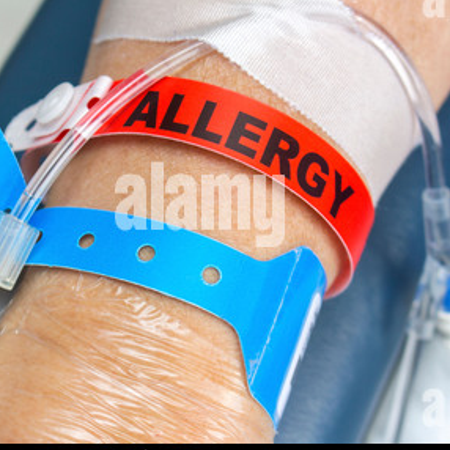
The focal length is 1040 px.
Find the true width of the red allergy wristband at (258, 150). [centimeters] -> 1.4 cm
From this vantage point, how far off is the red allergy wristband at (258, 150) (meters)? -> 0.237 m
